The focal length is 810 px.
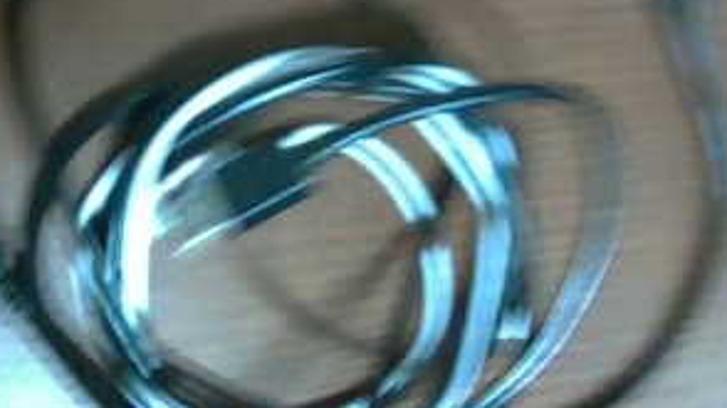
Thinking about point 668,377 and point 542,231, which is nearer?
point 542,231

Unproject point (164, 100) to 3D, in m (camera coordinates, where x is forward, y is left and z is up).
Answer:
(0.183, 0.047, 0.024)

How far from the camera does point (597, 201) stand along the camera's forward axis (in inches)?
10.01

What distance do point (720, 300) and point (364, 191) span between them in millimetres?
140

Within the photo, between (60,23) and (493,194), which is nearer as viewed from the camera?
(60,23)

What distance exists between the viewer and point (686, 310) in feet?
0.915

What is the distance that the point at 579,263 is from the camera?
0.254 m

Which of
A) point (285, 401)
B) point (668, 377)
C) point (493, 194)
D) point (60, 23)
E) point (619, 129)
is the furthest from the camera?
point (668, 377)

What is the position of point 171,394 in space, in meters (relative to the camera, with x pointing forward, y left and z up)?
(0.191, 0.047, -0.046)

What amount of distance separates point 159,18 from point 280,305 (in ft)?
0.254

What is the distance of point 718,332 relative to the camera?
0.942 feet

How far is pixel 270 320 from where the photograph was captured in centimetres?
20.5

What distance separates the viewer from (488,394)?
242 mm

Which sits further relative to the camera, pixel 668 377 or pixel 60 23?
pixel 668 377

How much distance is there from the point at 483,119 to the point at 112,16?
0.344 feet

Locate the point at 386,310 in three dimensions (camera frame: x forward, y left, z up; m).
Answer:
(0.222, -0.005, -0.029)

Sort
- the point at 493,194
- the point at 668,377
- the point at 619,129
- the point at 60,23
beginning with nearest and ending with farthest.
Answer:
the point at 60,23 < the point at 493,194 < the point at 619,129 < the point at 668,377

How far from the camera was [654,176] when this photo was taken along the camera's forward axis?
0.869 ft

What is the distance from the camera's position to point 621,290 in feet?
0.865

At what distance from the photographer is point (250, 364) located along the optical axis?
0.203 metres

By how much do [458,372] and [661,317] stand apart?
7.7cm

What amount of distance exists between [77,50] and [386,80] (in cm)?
7.8
